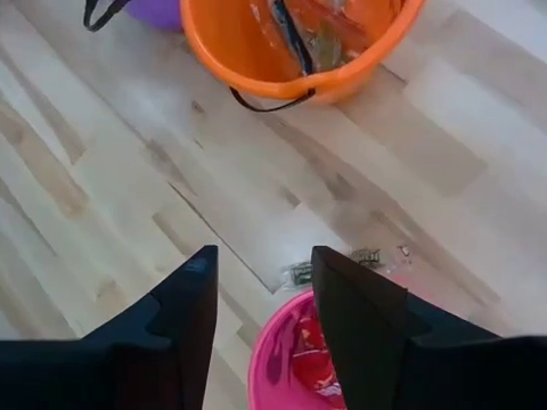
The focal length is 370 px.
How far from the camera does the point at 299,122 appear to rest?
0.371 m

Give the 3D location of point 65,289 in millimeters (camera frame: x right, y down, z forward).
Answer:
(-260, 106, 440)

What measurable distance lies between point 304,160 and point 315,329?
15.8 centimetres

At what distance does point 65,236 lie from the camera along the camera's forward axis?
0.442 meters

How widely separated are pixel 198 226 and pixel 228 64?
0.188m

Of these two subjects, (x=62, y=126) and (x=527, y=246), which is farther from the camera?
(x=62, y=126)

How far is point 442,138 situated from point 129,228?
1.104 feet

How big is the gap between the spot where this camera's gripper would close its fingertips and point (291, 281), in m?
0.266

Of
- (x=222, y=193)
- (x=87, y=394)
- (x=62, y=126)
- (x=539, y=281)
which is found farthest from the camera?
(x=62, y=126)

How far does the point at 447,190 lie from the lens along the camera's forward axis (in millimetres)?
336

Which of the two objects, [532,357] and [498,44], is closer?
[532,357]

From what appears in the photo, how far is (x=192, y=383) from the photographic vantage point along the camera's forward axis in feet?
0.228

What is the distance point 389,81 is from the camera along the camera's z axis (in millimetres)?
350

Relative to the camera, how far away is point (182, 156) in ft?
1.322

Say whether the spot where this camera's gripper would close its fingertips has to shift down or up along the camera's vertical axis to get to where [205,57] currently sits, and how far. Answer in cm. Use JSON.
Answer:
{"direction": "up", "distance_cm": 12.0}

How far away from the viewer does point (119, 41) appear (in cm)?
42.9

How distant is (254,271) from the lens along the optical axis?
0.379 metres

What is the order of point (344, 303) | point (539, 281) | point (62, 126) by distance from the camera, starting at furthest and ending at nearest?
point (62, 126) → point (539, 281) → point (344, 303)

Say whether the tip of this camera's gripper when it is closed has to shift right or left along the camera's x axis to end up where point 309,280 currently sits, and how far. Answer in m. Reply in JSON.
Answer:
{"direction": "right", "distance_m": 0.033}

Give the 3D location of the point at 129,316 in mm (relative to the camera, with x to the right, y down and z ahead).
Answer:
(-25, 19, 63)

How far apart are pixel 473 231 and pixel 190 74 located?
318 mm

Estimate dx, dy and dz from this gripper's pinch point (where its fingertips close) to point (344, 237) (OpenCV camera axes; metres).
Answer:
(0.066, 0.013, 0.247)

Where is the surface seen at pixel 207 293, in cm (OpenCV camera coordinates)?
(-1.5, 1.9, 8.0)

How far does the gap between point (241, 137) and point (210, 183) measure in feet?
0.195

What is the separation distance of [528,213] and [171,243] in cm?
33.3

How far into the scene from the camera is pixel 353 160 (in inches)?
14.04

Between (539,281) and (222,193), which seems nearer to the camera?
(539,281)
